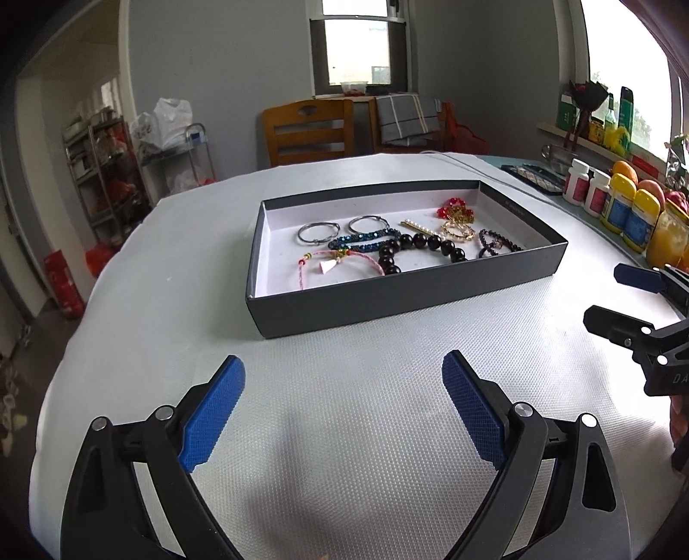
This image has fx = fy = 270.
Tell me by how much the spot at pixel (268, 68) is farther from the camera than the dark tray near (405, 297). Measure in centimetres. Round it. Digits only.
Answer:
70
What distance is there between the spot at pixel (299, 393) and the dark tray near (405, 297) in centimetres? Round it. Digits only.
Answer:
10
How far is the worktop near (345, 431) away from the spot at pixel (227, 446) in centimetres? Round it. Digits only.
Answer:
7
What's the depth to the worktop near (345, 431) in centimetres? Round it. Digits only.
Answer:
13
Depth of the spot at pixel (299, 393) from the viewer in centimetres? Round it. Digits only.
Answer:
15
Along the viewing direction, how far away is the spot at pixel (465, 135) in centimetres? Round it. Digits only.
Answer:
101
